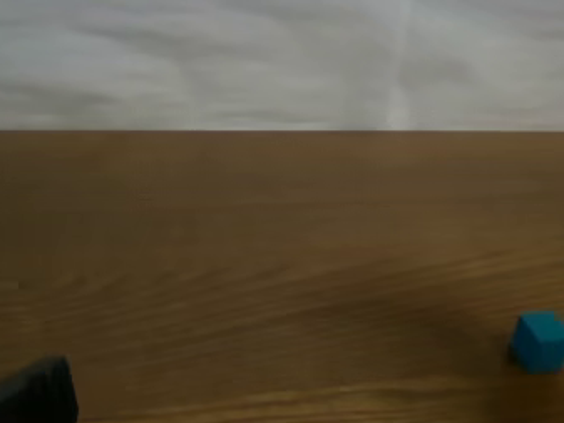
**What is the fingertip distance to the blue cube?**
0.285 m

